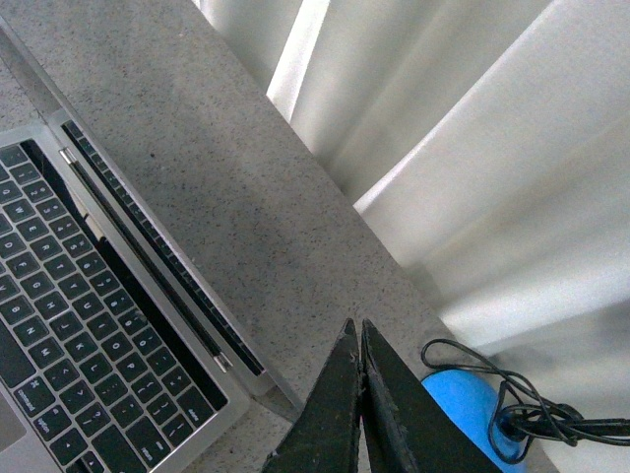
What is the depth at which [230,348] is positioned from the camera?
1.052 feet

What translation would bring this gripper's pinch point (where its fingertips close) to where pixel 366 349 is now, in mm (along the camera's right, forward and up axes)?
(3, -15, -1)

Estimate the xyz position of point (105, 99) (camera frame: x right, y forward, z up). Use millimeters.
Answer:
(-205, 380, 139)

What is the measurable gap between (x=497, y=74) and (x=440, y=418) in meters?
0.261

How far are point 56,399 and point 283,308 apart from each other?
181mm

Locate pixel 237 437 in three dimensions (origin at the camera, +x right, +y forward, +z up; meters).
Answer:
(-0.060, 0.299, -0.150)

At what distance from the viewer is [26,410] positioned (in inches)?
9.82

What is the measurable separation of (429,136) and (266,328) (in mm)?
216

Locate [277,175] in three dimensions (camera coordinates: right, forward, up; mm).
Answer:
(-41, 420, 70)

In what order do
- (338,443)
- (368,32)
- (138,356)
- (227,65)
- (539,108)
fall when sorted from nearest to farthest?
(338,443), (539,108), (138,356), (368,32), (227,65)

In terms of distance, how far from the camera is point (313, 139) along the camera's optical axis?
449mm

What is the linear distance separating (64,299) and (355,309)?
248 mm

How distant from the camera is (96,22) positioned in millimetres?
414

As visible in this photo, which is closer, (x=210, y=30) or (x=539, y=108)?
(x=539, y=108)

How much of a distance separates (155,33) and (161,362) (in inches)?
14.32

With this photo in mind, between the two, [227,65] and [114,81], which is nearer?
[114,81]

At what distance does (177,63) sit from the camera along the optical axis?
1.418 ft

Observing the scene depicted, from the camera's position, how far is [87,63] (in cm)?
38.9

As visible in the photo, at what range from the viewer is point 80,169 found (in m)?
0.331

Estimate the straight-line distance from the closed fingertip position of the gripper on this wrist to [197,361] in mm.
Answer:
235

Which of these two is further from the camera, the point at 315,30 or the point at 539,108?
the point at 315,30

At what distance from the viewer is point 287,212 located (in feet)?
1.331

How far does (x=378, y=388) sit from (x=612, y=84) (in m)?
0.252

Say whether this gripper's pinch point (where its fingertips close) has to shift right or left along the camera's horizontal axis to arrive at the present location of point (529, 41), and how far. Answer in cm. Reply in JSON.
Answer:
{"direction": "right", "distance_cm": 12.3}

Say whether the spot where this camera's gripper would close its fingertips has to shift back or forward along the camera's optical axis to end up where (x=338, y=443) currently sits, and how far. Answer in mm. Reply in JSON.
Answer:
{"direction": "back", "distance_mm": 40}

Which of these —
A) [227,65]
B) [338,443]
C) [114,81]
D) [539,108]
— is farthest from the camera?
[227,65]

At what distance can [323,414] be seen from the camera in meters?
0.067
